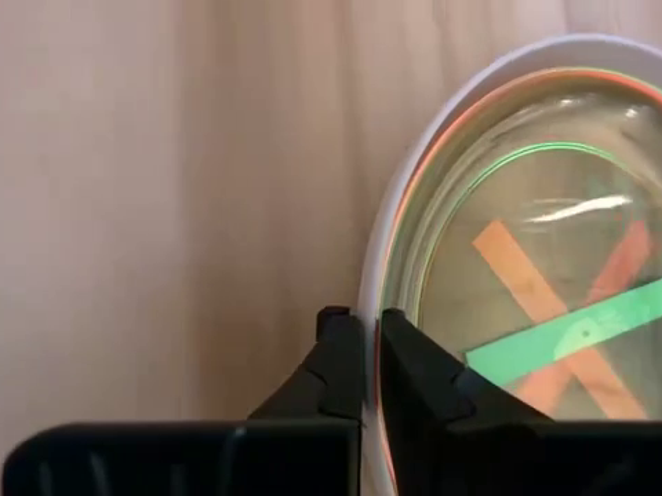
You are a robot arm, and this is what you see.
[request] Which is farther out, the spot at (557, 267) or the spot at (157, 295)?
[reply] The spot at (557, 267)
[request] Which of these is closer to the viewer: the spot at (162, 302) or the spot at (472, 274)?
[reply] The spot at (162, 302)
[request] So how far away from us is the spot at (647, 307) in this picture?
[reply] Roughly 158 mm
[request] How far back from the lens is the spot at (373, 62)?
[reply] Roughly 146 mm
